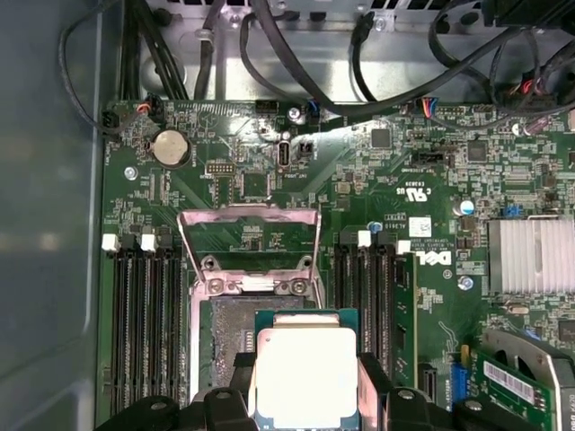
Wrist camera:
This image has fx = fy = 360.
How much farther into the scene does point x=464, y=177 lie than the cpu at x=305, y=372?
Just about 2.5 inches.
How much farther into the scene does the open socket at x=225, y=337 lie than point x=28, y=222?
Just about 1.8 inches.
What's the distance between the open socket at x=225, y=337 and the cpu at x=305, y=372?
Approximately 2.5 inches.
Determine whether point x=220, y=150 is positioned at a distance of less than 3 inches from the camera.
No
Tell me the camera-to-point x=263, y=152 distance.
Close to 8.2 inches.
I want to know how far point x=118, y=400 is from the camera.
7.7 inches from the camera.
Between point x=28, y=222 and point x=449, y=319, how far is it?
The distance is about 8.6 inches.
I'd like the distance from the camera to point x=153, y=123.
Roughly 8.2 inches from the viewpoint.
